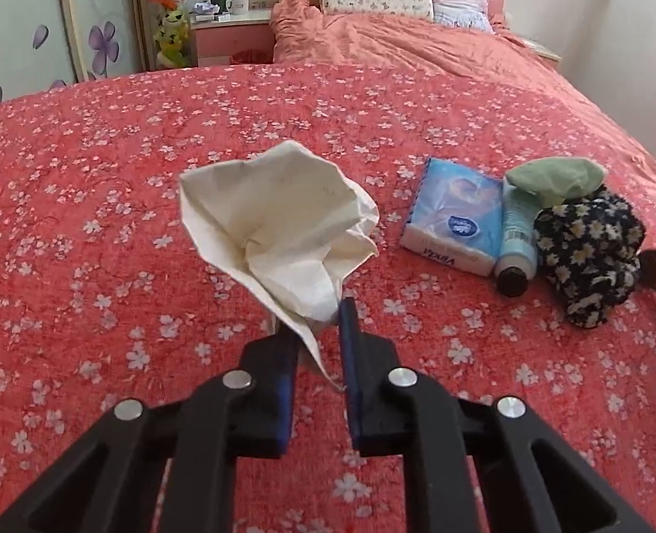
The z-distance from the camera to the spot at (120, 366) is 13.4 cm.
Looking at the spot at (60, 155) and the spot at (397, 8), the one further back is the spot at (397, 8).
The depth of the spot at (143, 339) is 14.4 cm.
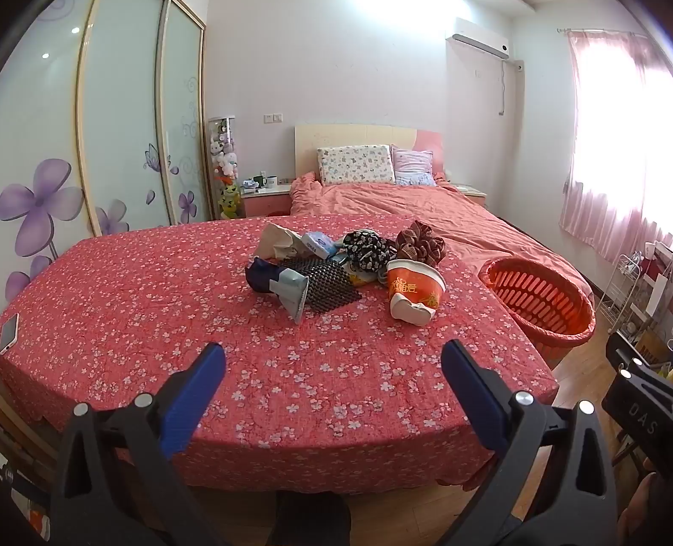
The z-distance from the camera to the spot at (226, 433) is 18.8 cm.
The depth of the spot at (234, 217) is 231.2 cm.
